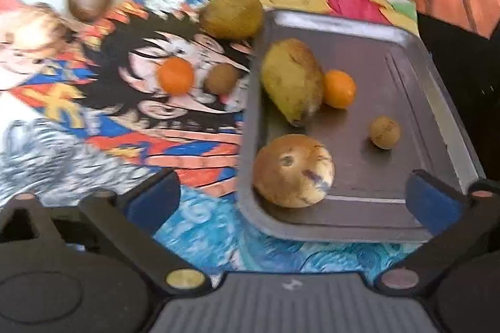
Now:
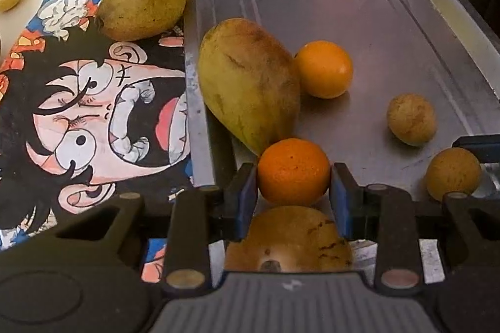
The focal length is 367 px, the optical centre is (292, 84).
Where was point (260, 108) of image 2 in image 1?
[303, 89]
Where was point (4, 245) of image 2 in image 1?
[88, 116]
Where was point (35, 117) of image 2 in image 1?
[130, 54]
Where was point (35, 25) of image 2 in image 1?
[138, 0]
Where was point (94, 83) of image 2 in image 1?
[181, 51]
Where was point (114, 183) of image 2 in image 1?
[185, 109]
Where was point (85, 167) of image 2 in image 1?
[165, 94]
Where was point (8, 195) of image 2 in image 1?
[97, 90]
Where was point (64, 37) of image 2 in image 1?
[163, 17]
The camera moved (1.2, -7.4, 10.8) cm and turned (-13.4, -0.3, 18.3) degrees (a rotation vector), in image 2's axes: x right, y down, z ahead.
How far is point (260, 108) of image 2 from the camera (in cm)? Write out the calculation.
In image 1: (303, 89)
Lens distortion: small
Without the rotation = (303, 89) rotated by (13.4, 0.3, -18.3) degrees = (292, -1)
Shift in y = -1 − 108 = -109 px
Pixels from centre = -1 − 84 = -85 px
Depth = (focal length × move down − pixels from centre × move ahead) ÷ shift = (367 × (-7.4) − (-85) × 10.8) ÷ (-109) = (-2715.8 − (-918)) ÷ (-109) = -1797.8 ÷ (-109) = 16.5 cm
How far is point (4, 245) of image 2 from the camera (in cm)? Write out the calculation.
In image 1: (88, 116)
Lens distortion: too large to triangulate
Depth by eye ≈ 14.0 cm
